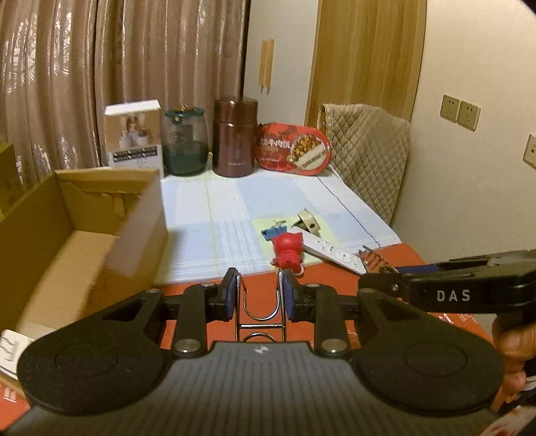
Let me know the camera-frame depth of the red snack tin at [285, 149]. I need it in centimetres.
64.9 centimetres
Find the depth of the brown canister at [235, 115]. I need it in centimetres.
55.1 centimetres
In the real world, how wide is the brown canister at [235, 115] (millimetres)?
109 millimetres
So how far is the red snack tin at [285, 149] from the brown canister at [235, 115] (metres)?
0.169 metres
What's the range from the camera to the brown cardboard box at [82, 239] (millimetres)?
372 millimetres
